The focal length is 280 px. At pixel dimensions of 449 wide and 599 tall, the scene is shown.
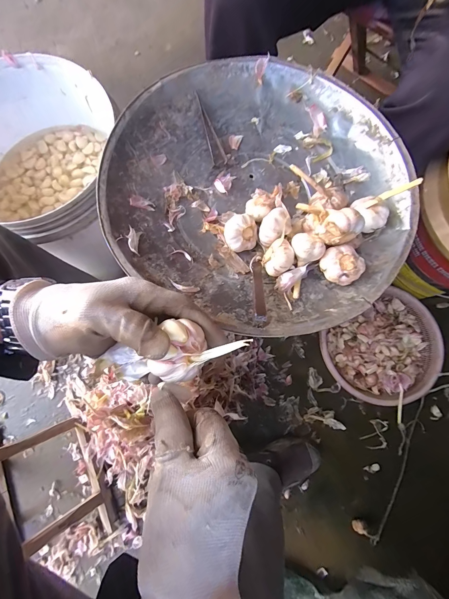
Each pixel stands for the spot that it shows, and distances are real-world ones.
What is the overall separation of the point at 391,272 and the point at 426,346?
0.42m

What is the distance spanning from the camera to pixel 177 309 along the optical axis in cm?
25.3

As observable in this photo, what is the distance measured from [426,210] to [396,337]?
0.29 meters

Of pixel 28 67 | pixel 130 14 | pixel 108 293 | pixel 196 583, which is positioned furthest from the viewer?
pixel 130 14

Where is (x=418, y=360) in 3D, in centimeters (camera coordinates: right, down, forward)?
(44.7, 14.1, 64.3)

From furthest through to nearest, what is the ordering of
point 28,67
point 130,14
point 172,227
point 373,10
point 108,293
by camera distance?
point 130,14
point 373,10
point 28,67
point 172,227
point 108,293

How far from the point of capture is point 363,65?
85.4cm

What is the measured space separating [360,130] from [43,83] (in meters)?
0.55

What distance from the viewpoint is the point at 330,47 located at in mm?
909

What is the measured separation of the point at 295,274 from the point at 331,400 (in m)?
0.47

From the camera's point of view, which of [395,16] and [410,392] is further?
[410,392]

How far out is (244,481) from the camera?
20.0 cm

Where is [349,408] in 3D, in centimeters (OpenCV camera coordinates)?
(30.6, 26.7, 68.3)

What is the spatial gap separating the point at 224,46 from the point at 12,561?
0.77 meters

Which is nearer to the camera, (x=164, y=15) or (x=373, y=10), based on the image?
(x=373, y=10)

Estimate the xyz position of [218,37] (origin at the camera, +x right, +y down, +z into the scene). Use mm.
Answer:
(-10, -438, 467)

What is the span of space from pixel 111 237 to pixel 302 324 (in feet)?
0.84

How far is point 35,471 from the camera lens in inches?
25.89

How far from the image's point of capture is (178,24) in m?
0.93

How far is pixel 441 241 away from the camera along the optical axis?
1.535ft

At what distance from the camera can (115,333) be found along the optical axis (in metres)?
0.22

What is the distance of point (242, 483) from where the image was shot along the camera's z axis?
19.7 cm

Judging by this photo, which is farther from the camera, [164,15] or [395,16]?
[164,15]
